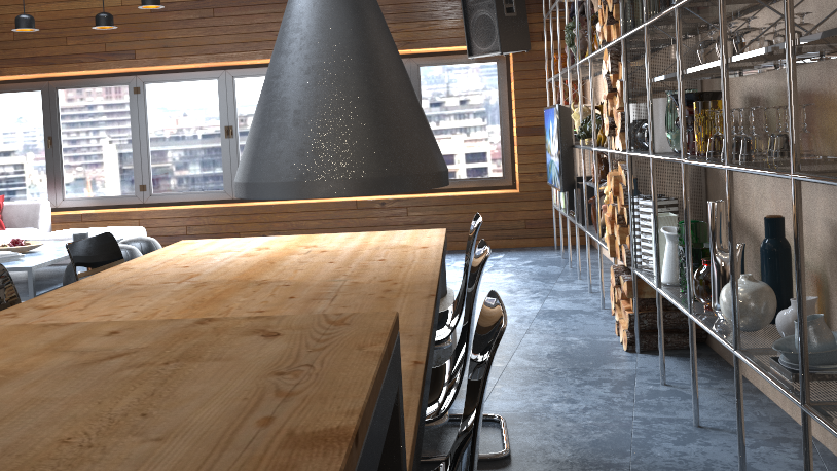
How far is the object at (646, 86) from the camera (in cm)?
453.0
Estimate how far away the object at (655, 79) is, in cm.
456.1
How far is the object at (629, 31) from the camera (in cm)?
461.2
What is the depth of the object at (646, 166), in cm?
473.4
